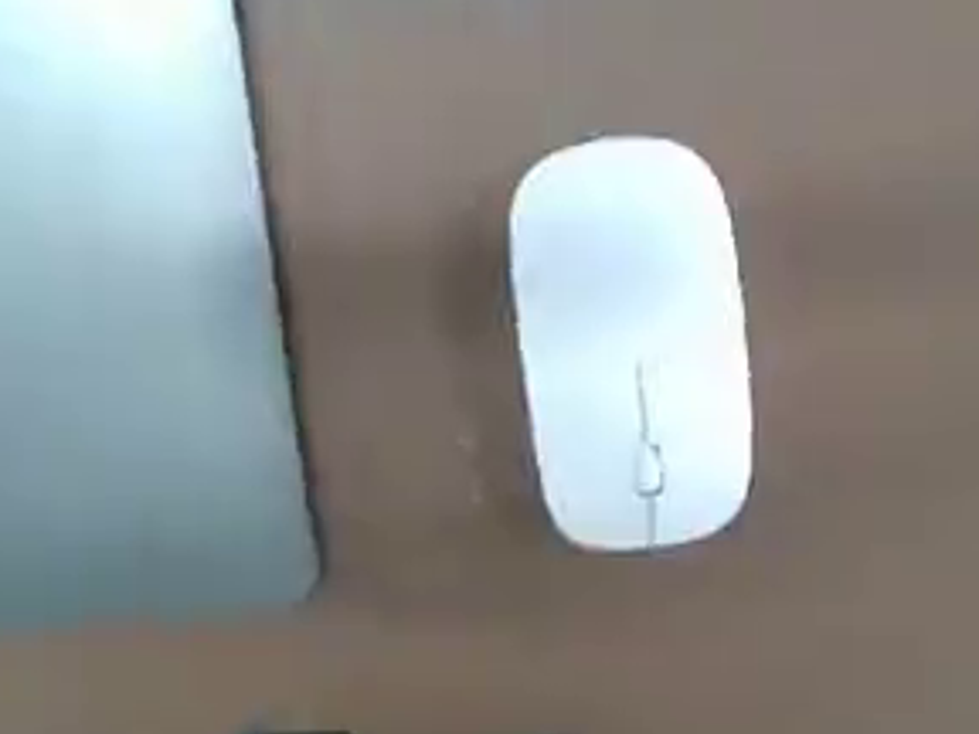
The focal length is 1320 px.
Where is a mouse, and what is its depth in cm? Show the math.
Location: (630, 344)
Opposite edges: (606, 137), (660, 548)
Apparent span = √((660 - 606)² + (548 - 137)²) = 415 px
True span ≈ 11.3 cm
Distance from the camera = focal length · true span / apparent span = 1320 · 11.3 / 415 = 35.9 cm
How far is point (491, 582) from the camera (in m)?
0.376
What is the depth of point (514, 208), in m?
0.340
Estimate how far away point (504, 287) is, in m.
0.356
